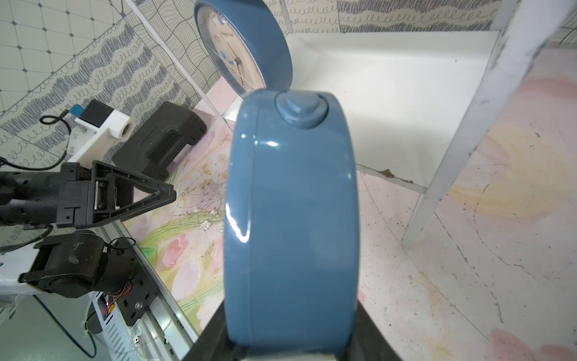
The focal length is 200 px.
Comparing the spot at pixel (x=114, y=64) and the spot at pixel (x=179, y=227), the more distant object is the spot at pixel (x=114, y=64).
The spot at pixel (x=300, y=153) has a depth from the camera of 6.0 cm.
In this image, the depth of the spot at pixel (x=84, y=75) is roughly 49.5 cm.
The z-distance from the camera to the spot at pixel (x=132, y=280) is 40.9 cm.
